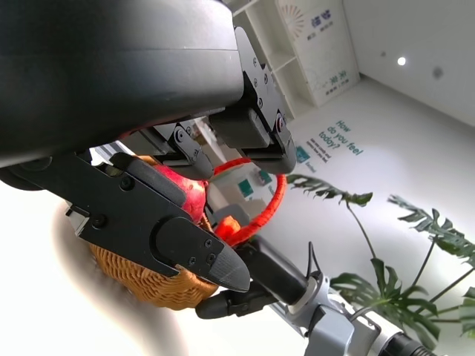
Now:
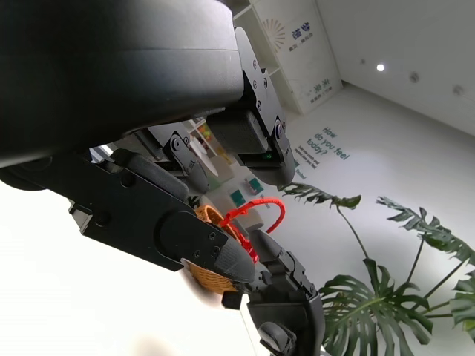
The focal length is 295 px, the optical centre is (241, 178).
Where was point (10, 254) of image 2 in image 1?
out of view
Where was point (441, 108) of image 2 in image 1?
[464, 107]
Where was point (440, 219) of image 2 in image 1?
[453, 221]
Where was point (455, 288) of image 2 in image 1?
[465, 295]
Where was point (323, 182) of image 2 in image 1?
[334, 177]
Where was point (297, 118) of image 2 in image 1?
[311, 110]
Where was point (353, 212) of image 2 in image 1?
[363, 209]
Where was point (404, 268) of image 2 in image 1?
[412, 269]
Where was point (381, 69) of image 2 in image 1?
[403, 62]
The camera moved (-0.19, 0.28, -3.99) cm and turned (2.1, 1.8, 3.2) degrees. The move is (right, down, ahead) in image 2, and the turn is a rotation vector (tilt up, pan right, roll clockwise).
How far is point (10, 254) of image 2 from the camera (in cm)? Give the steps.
Same point in image 1: out of view, so can't triangulate
Depth by eye ≈ 24.6 cm
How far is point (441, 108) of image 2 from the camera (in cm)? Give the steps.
Same point in image 1: (464, 107)
Lens distortion: small
With the camera's turn undone = (464, 107) rotated by (-2.1, -1.8, -3.2) degrees = (444, 108)
Disparity in x = 444 - 441 = 3 px, too small to triangulate
Depth by eye ≈ 279.1 cm
